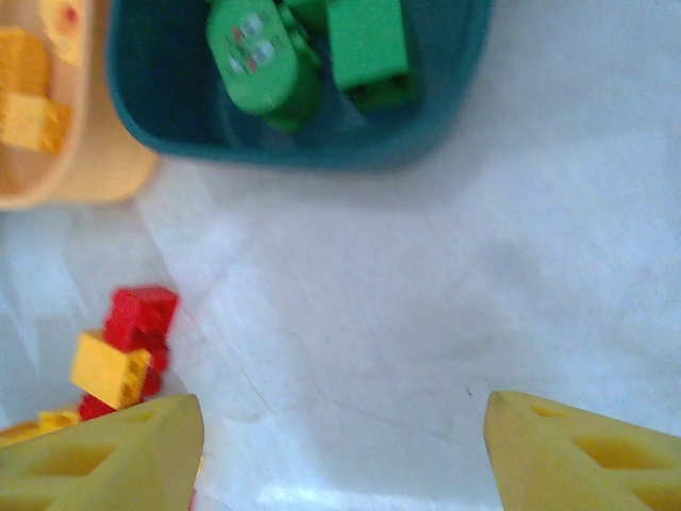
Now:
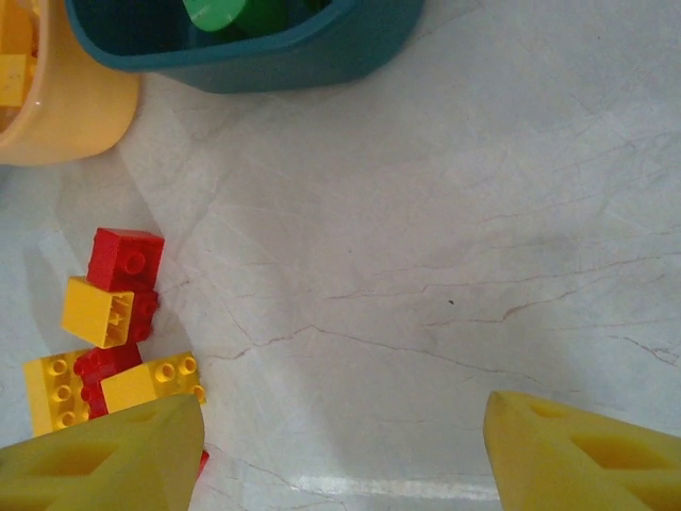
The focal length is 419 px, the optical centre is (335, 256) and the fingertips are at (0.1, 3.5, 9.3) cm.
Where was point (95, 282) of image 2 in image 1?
[111, 342]
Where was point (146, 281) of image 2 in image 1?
[159, 337]
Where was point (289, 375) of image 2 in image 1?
[304, 442]
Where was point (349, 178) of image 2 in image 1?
[376, 262]
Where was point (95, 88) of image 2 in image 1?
[120, 147]
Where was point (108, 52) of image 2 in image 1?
[146, 132]
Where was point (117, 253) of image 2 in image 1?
[137, 316]
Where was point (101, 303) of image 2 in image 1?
[116, 363]
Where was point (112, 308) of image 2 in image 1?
[127, 368]
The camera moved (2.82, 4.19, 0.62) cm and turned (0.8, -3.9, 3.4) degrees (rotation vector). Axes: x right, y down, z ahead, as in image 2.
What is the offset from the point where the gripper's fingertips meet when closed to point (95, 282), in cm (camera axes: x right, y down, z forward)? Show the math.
Same point in image 1: (111, 342)
Lens distortion: small
With the camera's turn undone = (111, 342) rotated by (-0.8, 3.9, -3.4) degrees = (151, 357)
Parallax in y = 357 − 282 = 75 px
Pixels from centre = 357 − 256 = 101 px
Depth = (focal length × move down − pixels from centre × move ahead) ÷ parallax = (419 × 4.19 − 101 × 0.62) ÷ 75 = (1755.61 − 62.62) ÷ 75 = 1692.99 ÷ 75 = 22.6 cm
Right of the camera ≈ -13.1 cm
Down from the camera ≈ 1.4 cm
Offset = (right, down, depth) − fingertips = (-13.1, 1.4, 22.6) − (0.1, 3.5, 9.3) = (-13.2, -2.1, 13.3) cm
Would the fingertips close on that exact spot? no
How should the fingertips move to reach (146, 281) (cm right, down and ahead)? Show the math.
Same point in image 1: (159, 337)
Lens distortion: small
With the camera's turn undone = (159, 337) rotated by (-0.8, 3.9, -3.4) degrees = (196, 350)
Parallax in y = 350 − 281 = 69 px
Pixels from centre = 350 − 256 = 94 px
Depth = (focal length × move down − pixels from centre × move ahead) ÷ parallax = (419 × 4.19 − 94 × 0.62) ÷ 69 = (1755.61 − 58.28) ÷ 69 = 1697.33 ÷ 69 = 24.6 cm
Right of the camera = (x − centre x) × depth ÷ focal length = (146 − 335) × 24.6 ÷ 419 = -11.1 cm
Down from the camera = (y − centre y) × depth ÷ focal length = (281 − 256) × 24.6 ÷ 419 = 1.5 cm
Offset = (right, down, depth) − fingertips = (-11.1, 1.5, 24.6) − (0.1, 3.5, 9.3) = (-11.2, -2.0, 15.3) cm
Would the fingertips close on that exact spot? no
